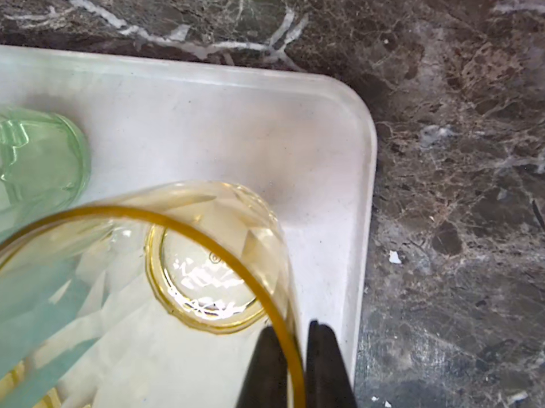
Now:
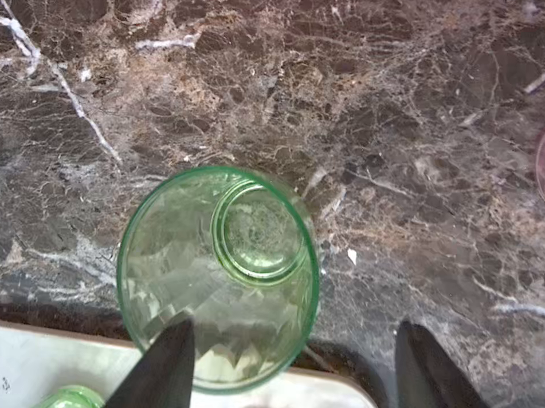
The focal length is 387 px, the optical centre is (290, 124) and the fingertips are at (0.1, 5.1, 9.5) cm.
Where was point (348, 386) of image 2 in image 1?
[335, 83]
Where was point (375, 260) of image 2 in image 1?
out of view
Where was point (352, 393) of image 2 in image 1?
[339, 88]
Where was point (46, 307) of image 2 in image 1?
[13, 35]
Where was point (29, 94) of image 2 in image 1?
out of view
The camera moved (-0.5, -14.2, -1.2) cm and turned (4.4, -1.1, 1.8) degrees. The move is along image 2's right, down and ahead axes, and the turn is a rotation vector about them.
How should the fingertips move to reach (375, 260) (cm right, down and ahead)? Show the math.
Match in image 1: out of view, so can't triangulate
Depth by eye ≈ 23.0 cm
Right of the camera ≈ 5.1 cm
Down from the camera ≈ 7.6 cm
Offset = (right, down, depth) - fingertips = (5.1, 7.6, 23.0) - (0.1, 5.1, 9.5) = (5.0, 2.5, 13.5) cm
Is that point where the fingertips would close? no
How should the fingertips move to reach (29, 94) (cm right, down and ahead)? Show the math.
Match in image 1: out of view, so can't triangulate
Depth by eye ≈ 26.8 cm
Right of the camera ≈ -18.1 cm
Down from the camera ≈ -1.9 cm
Offset = (right, down, depth) - fingertips = (-18.1, -1.9, 26.8) - (0.1, 5.1, 9.5) = (-18.2, -7.0, 17.3) cm
Is that point where the fingertips would close? no
